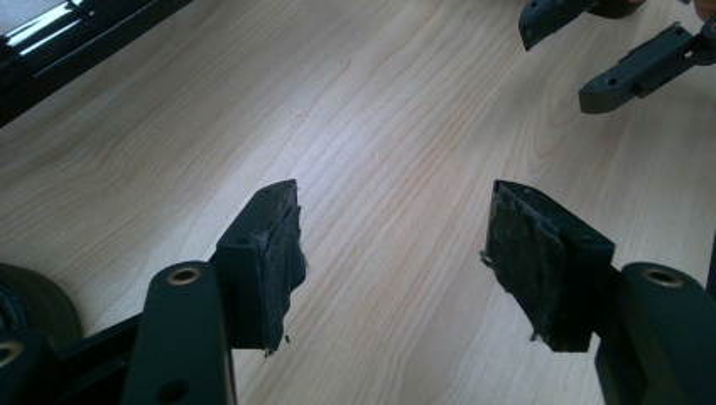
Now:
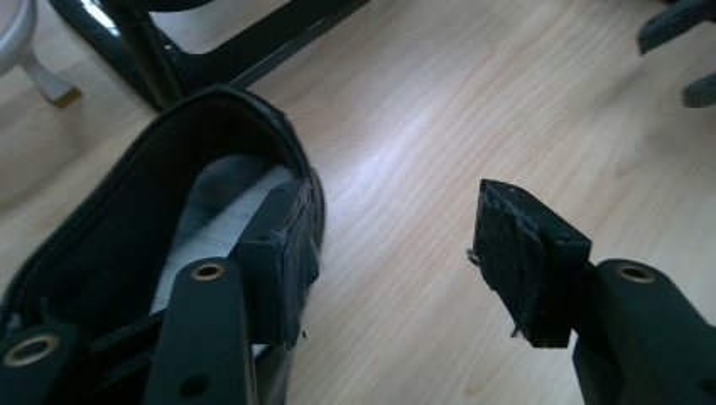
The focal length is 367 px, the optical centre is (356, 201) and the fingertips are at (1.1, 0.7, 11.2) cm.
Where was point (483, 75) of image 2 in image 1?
[336, 95]
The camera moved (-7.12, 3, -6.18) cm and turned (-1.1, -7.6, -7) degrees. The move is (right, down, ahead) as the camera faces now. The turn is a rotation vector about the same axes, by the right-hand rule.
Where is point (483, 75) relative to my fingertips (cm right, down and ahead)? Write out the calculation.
Same point in image 1: (336, 95)
Lens distortion: small
Corrected for the turn = (336, 95) rotated by (1.1, 7.6, 7) degrees = (398, 88)
Disparity in x = 398 − 483 = -85 px
Pixels from centre = 398 − 356 = 42 px
Depth = (focal length × move right − pixels from centre × move ahead) / disparity = (367 × (-7.12) − 42 × (-6.18)) / (-85) = (-2613.04 − (-259.56)) / (-85) = -2353.48 / (-85) = 27.7 cm
Right of the camera ≈ 9.7 cm
Down from the camera ≈ -9.6 cm
Offset = (right, down, depth) − fingertips = (9.7, -9.6, 27.7) − (1.1, 0.7, 11.2) = (8.6, -10.3, 16.5) cm
Between the fingers? no
